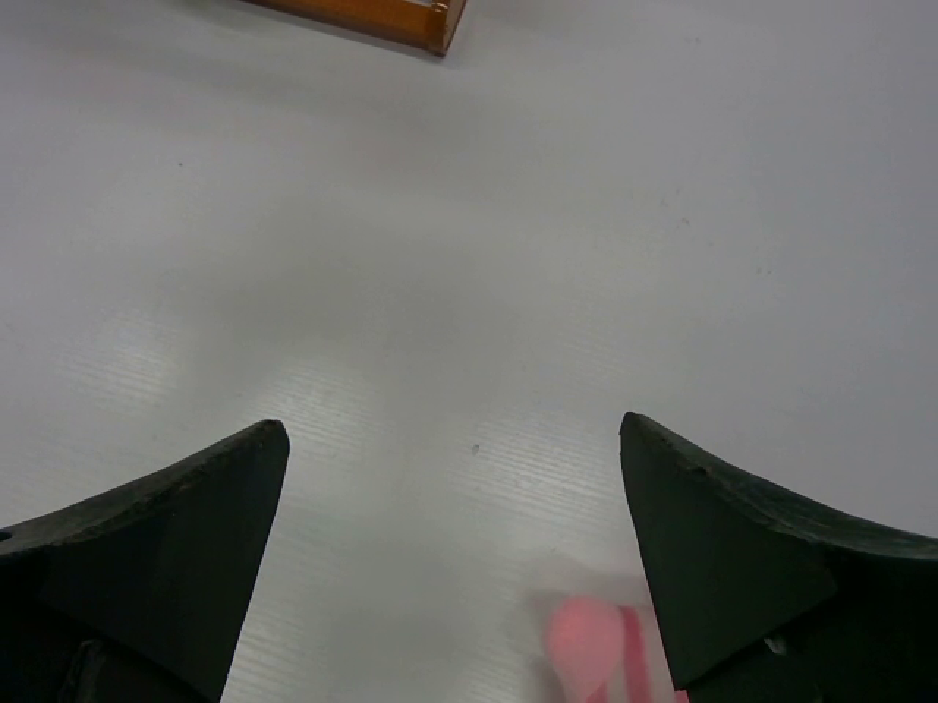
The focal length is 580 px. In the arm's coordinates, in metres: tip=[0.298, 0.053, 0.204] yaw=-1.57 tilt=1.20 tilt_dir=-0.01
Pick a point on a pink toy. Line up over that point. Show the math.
Pink toy: at (604, 648)
Going straight down, the gripper lands at: (450, 495)
Error right in the picture ≈ 0.069 m
Error up in the picture ≈ -0.071 m
Picture right, in the arm's axes = (cos(yaw), sin(yaw)) = (cos(-1.57), sin(-1.57)) = (0.001, -1.000)
Picture up, in the arm's axes = (-sin(yaw), cos(yaw)) = (1.000, 0.001)
Move = error right × picture right + error up × picture up = 0.069 × (0.001, -1.000) + (-0.071) × (1.000, 0.001) = (-0.071, -0.069) m
Target = tip + move = (0.298, 0.053) + (-0.071, -0.069) = (0.227, -0.016) m
Distance to move = √((-0.071)² + (-0.069)²) = 0.099 m
Lined up to begin with (within 0.02 m)? 0.099 ≥ 0.02, so no
